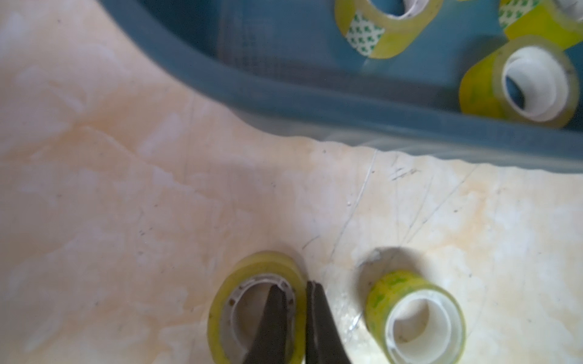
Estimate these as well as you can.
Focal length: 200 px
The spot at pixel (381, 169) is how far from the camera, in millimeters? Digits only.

110

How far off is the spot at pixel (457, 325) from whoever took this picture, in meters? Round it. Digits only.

0.09

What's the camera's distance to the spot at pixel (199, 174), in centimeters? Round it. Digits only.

10

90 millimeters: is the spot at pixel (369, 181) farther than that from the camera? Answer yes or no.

Yes.

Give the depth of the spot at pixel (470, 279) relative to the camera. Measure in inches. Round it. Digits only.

4

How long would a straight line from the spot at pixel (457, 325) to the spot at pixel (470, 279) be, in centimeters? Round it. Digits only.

3

